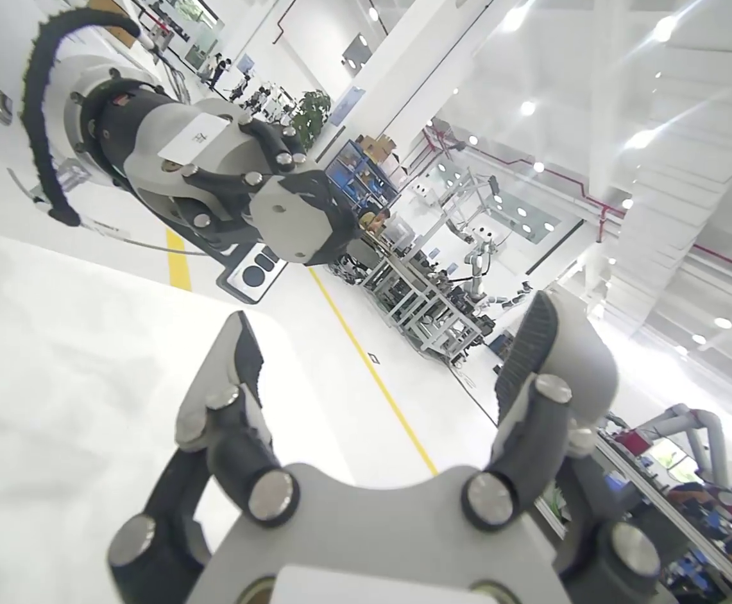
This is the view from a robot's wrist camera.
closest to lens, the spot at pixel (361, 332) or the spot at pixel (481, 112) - the spot at pixel (361, 332)
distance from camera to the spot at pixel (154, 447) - 0.3 metres
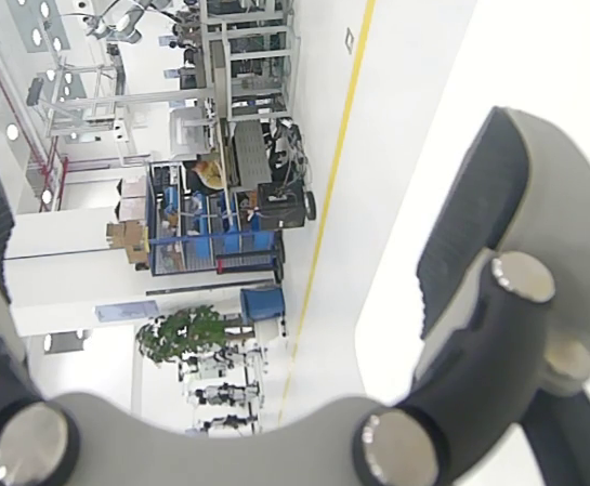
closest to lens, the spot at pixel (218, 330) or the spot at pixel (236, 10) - the spot at pixel (236, 10)
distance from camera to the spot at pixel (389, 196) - 2.6 metres
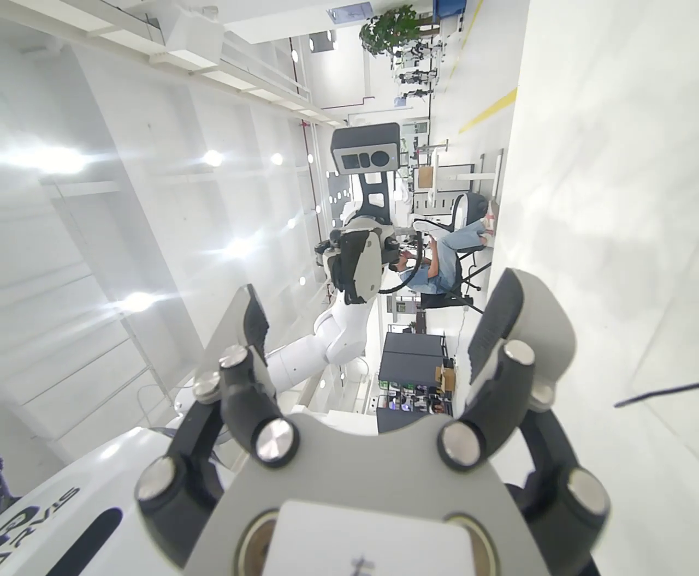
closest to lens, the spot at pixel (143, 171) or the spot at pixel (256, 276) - the spot at pixel (143, 171)
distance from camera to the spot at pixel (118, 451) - 0.3 metres
